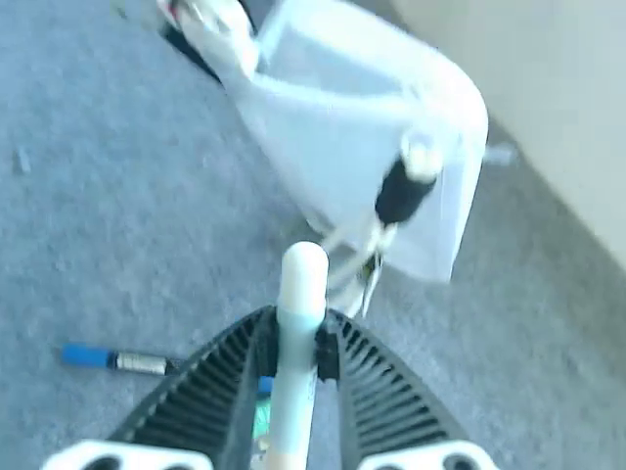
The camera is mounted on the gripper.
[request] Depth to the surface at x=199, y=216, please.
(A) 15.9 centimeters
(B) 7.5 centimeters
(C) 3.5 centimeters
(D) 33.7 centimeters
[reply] D
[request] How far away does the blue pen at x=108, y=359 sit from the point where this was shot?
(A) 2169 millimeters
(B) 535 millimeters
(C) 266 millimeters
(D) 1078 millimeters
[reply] C
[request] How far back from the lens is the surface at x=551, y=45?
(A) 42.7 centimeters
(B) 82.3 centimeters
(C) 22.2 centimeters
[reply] A
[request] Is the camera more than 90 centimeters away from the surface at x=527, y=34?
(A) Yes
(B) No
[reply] B
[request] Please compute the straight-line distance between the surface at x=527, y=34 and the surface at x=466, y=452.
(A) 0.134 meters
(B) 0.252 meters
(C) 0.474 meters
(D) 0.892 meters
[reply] C
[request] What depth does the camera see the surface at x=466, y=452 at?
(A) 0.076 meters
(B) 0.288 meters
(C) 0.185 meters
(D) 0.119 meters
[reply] A
